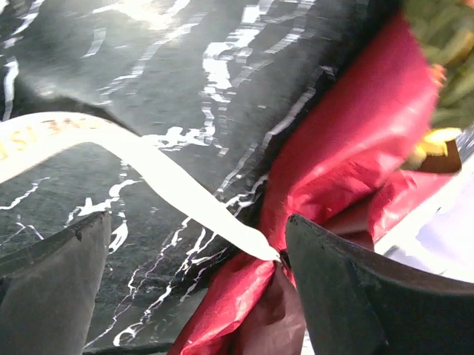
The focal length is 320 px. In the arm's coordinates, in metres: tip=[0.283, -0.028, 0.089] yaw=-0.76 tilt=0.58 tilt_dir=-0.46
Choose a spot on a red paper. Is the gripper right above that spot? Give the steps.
Red paper: pixel (354, 140)
Spot straight below the gripper: (135, 144)
Error right in the image ≈ 0.146 m
Error up in the image ≈ -0.019 m
Image right, in the arm's axes = (cos(yaw), sin(yaw)) = (cos(-0.76), sin(-0.76)) = (0.725, -0.689)
Image up, in the arm's axes = (-sin(yaw), cos(yaw)) = (0.689, 0.725)
Move = error right × image right + error up × image up = 0.146 × (0.725, -0.689) + (-0.019) × (0.689, 0.725) = (0.093, -0.114) m
Target = tip + move = (0.283, -0.028) + (0.093, -0.114) = (0.376, -0.142) m
Distance to move = √(0.093² + (-0.114)²) = 0.147 m
Lined up (within 0.02 m)? 0.147 ≥ 0.02, so no
